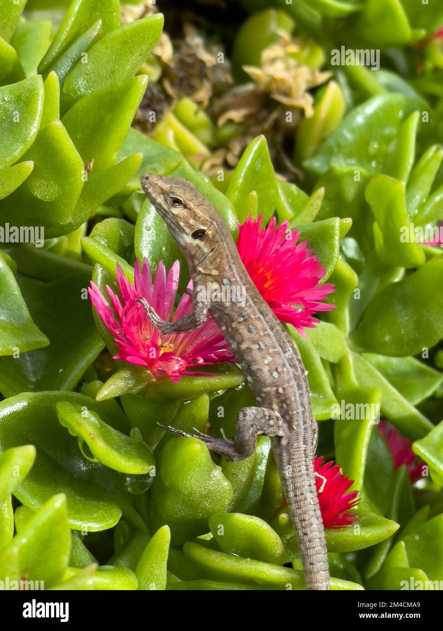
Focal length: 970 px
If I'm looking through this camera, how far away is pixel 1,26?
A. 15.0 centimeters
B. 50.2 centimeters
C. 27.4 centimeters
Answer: A
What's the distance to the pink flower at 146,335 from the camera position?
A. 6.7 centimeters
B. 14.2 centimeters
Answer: B
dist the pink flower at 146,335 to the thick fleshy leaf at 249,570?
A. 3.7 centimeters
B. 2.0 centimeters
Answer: A
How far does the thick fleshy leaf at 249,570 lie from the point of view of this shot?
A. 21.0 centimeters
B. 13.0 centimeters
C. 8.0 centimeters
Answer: B
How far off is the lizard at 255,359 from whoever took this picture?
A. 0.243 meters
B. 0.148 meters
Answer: B
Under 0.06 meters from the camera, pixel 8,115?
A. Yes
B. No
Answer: B
